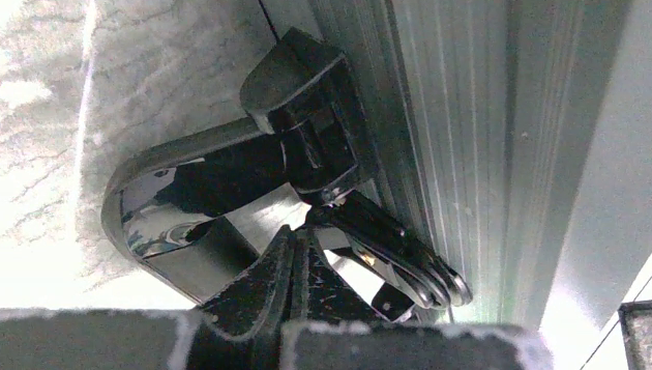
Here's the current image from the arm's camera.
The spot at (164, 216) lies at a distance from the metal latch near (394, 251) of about 67 mm.
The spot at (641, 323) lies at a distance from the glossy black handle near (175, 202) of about 131 mm.
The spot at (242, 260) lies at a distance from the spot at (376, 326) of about 101 mm.
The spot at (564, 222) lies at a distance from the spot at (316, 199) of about 52 mm.
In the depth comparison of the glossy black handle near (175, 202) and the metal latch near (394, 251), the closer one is the glossy black handle.
